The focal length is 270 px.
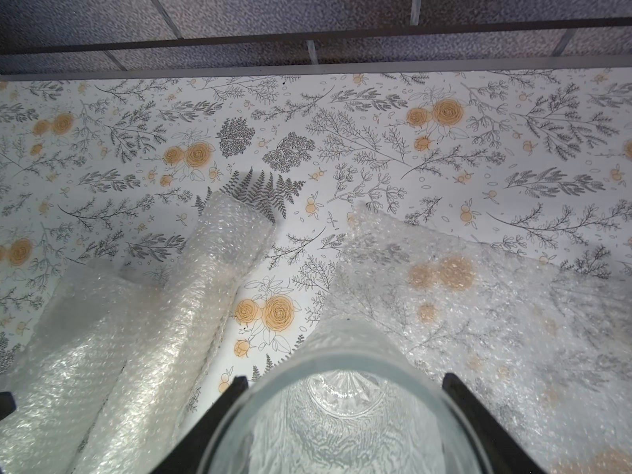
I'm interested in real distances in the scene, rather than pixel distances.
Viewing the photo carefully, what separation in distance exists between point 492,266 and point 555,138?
0.180 metres

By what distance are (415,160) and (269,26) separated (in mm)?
283

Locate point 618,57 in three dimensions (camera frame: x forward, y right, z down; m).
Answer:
(0.323, 0.416, -0.230)

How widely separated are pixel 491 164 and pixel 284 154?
27.5cm

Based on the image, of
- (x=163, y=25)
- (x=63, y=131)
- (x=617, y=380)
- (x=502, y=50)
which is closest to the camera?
(x=617, y=380)

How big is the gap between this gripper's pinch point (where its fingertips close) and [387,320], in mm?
219

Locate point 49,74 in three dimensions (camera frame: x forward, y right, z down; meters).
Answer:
(0.524, -0.467, -0.268)

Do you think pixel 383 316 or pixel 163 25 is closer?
pixel 383 316

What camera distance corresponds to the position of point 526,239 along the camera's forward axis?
0.937 ft

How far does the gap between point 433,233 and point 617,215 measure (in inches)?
8.18

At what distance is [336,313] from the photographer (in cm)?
31.2

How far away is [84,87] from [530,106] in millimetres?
701

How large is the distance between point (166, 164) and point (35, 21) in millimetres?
299

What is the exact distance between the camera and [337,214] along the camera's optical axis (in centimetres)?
34.4

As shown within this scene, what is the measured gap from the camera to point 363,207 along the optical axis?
0.338 meters

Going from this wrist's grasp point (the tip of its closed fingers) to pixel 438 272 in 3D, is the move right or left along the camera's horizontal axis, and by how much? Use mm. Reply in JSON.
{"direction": "right", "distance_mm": 134}

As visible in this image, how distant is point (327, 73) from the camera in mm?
413

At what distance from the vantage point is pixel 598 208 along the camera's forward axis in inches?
10.88

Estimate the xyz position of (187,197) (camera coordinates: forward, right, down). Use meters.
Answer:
(0.399, -0.179, -0.053)

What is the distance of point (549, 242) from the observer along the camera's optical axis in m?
0.279

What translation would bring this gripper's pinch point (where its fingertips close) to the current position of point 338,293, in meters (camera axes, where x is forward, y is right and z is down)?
(0.224, 0.018, 0.012)

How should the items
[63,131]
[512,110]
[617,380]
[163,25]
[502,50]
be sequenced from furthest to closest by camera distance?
[63,131] > [163,25] > [502,50] > [512,110] > [617,380]

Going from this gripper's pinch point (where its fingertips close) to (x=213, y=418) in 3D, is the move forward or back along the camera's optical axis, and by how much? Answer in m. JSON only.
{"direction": "back", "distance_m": 0.017}

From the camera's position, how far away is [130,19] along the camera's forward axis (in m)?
0.428

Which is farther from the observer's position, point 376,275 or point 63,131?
point 63,131

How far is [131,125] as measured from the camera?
0.455 meters

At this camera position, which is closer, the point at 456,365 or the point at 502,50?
the point at 456,365
